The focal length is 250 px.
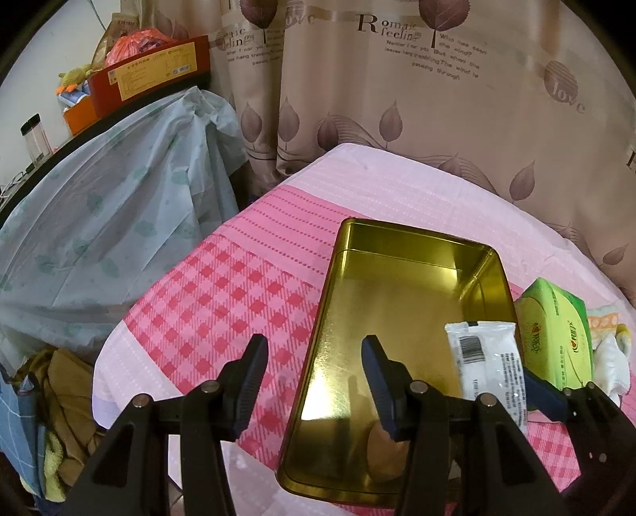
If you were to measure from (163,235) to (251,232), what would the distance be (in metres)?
0.434

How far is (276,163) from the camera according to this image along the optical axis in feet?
1.586

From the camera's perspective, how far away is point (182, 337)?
0.207 meters

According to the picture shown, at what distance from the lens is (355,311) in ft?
0.738

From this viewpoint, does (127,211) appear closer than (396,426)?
No

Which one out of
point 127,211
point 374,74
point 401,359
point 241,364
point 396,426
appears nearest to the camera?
point 396,426

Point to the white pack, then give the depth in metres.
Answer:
(483, 349), 0.126 metres

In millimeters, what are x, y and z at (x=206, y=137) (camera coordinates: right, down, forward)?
(-302, -385, 559)

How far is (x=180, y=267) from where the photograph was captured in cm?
25.9

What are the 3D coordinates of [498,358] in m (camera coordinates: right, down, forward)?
(0.121, 0.056, 0.119)

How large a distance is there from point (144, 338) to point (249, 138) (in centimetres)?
44.8

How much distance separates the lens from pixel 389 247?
25.3 cm

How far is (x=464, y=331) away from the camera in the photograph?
0.142 m

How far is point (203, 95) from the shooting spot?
505mm

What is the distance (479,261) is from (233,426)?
0.273 metres

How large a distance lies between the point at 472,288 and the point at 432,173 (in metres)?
0.265

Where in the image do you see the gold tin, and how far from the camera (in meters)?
(358, 302), 0.231 meters

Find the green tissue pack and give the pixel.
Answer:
[557, 337]

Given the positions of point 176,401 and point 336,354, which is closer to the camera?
point 176,401

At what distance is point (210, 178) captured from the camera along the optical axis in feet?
2.040

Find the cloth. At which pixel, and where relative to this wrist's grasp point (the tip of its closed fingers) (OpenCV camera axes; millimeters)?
(223, 302), offset (-91, -6, 103)
